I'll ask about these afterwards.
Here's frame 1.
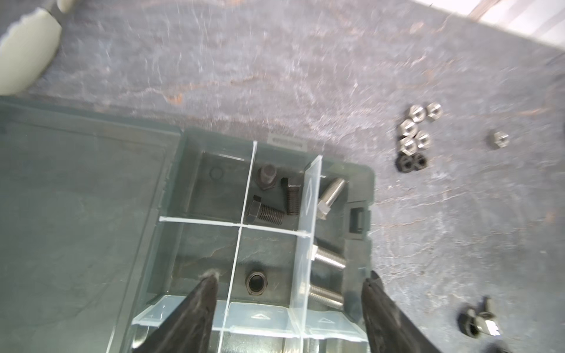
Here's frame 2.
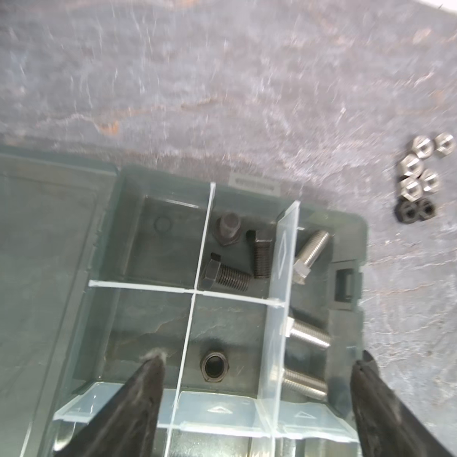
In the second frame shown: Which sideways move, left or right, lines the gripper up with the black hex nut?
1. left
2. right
2
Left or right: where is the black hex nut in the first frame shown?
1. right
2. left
1
